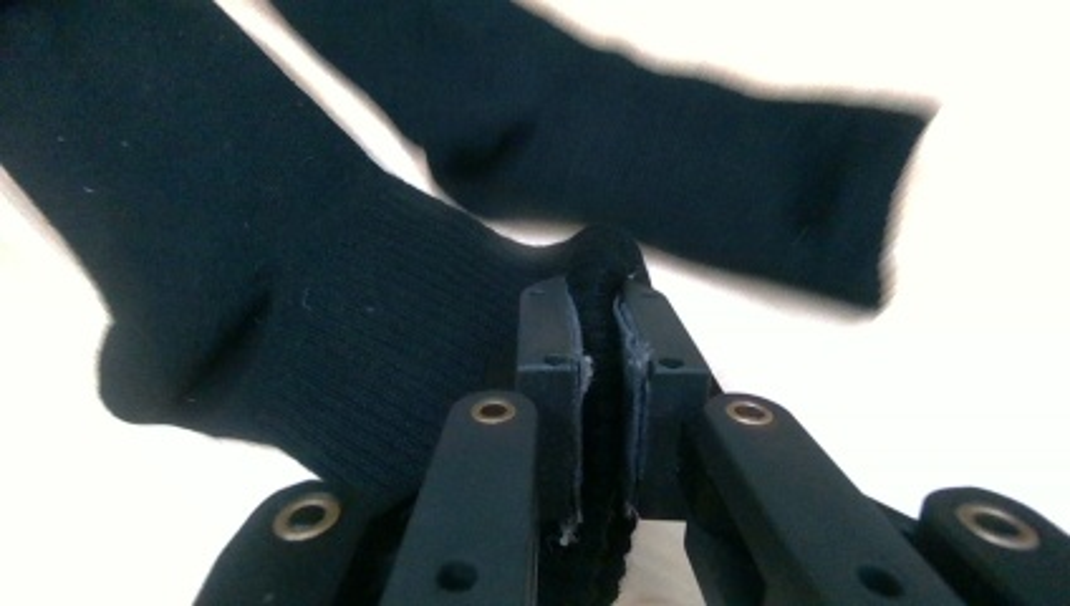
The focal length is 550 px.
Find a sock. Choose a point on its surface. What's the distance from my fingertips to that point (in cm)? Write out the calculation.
Where the fingertips would meet: pixel (577, 334), depth ≈ 11.2 cm
Sock: pixel (745, 180), depth ≈ 16.7 cm
Ahead = object depth - fingertip depth = 16.7 - 11.2 = 5.5 cm
Right of the fingertips ≈ 5.6 cm
Down from the fingertips ≈ -4.4 cm
Total distance = sqrt(ahead^2 + right^2 + down^2) = sqrt(5.5^2 + 5.6^2 + (-4.4)^2) = 9.0 cm
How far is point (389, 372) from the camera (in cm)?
10.8
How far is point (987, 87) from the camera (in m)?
0.184
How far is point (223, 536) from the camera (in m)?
0.135
